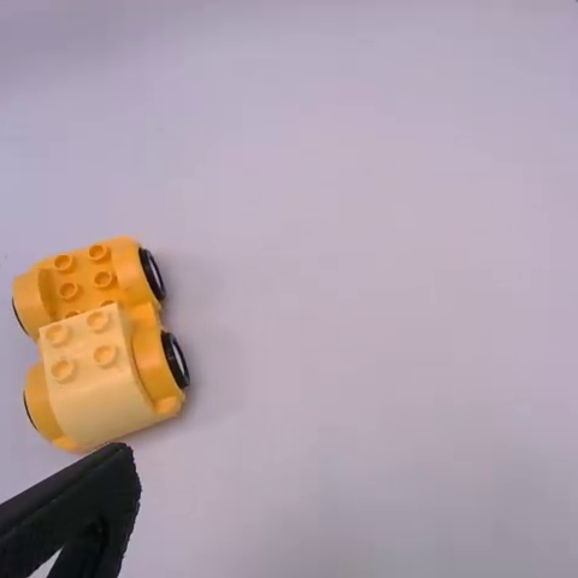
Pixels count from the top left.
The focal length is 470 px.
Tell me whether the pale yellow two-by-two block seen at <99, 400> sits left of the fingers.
Yes
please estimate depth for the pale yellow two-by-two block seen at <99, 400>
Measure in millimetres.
187
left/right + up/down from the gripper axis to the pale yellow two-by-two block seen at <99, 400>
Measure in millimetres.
left by 104 and down by 47
